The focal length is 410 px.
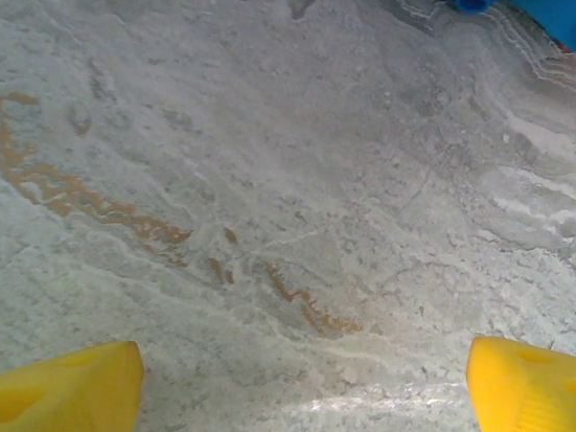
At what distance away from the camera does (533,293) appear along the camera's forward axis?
0.128 metres

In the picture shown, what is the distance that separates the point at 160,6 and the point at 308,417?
118 mm

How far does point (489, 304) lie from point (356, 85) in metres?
0.078

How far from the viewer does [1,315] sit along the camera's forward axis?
0.101m

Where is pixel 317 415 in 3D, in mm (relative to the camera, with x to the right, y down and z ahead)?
(8, 56, 116)

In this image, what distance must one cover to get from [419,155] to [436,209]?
0.017 meters

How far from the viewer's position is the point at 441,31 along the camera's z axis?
0.119 m

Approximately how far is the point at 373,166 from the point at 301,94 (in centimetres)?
2.9

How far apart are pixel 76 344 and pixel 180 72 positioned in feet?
0.243

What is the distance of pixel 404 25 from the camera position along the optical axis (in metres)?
0.117

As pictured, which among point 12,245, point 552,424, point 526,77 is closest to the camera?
point 552,424

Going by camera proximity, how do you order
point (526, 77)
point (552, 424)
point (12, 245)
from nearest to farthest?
point (552, 424) → point (12, 245) → point (526, 77)

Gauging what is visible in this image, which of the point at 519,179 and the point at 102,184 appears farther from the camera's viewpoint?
the point at 519,179

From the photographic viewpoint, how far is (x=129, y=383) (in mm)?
89

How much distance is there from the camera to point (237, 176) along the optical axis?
11.0 cm

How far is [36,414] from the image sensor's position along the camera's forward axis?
6.3 cm

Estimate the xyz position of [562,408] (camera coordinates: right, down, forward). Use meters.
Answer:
(0.041, 0.029, 0.060)

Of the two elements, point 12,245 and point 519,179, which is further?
point 519,179

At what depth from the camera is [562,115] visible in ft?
0.419

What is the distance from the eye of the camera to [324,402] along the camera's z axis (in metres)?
0.117

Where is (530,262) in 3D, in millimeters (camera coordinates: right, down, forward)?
(77, 15, 127)

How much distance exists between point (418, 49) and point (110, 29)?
8.5cm
